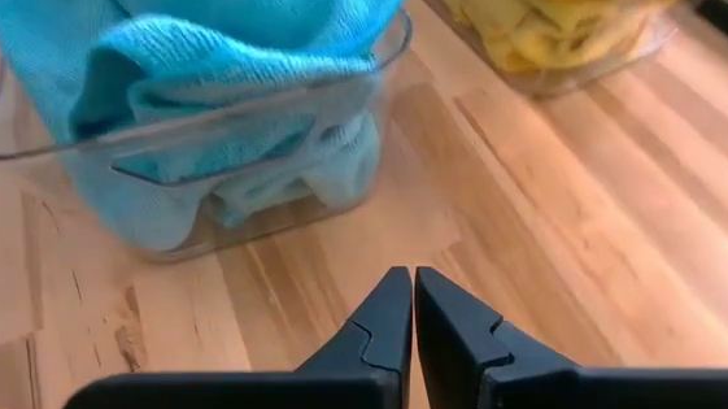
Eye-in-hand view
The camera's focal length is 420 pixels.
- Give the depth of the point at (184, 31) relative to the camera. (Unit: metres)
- about 0.137 metres
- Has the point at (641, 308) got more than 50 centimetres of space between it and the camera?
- no
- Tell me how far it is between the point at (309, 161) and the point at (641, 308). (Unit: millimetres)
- about 187 millimetres
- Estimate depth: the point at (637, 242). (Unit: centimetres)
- about 23.4 centimetres
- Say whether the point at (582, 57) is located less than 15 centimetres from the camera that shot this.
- no
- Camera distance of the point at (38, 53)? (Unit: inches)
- about 7.3 inches
